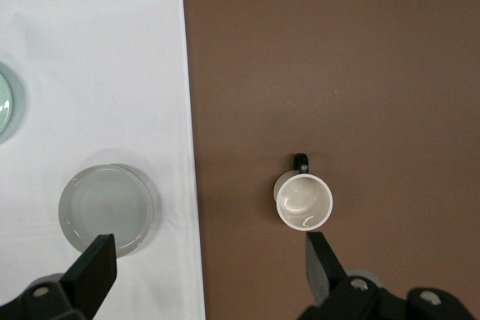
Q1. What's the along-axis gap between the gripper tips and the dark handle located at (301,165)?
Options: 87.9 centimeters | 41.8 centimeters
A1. 41.8 centimeters

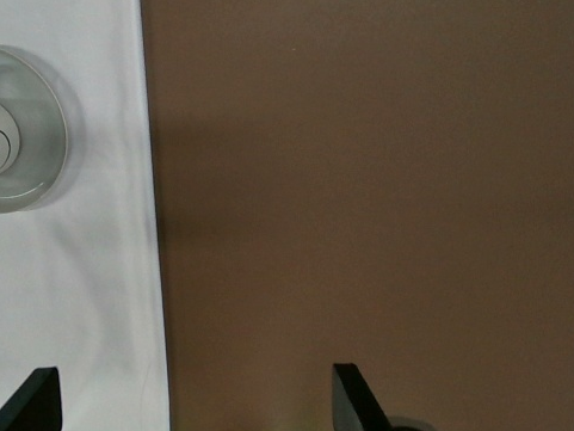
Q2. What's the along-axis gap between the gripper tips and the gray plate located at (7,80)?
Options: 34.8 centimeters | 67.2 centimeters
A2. 34.8 centimeters

